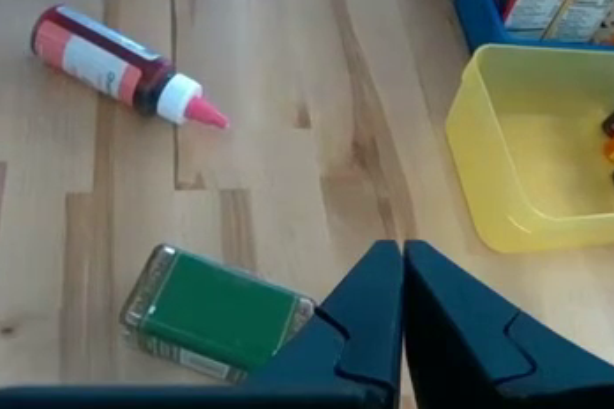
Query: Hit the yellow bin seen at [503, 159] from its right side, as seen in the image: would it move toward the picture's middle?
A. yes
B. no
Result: A
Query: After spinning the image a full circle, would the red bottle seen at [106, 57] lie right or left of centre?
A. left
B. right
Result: A
